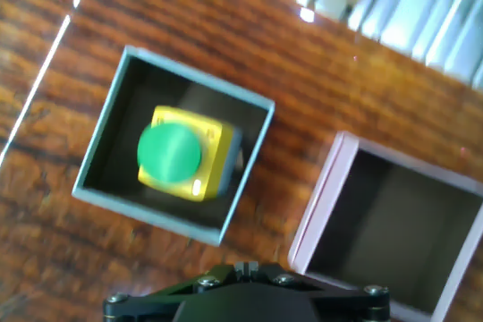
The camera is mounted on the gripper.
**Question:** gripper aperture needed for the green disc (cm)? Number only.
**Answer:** 5.4

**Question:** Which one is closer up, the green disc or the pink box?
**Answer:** green disc

